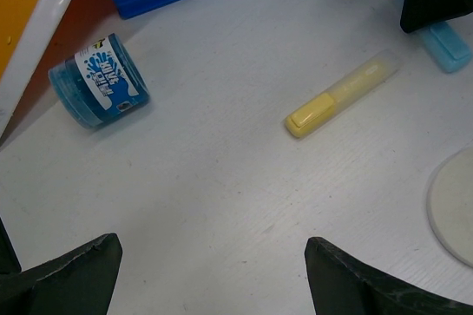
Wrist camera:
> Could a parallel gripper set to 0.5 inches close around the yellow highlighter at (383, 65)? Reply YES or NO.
NO
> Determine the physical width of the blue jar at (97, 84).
About 2.9 inches, judging by the image.
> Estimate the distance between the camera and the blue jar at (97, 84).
Depth: 11.9 inches.
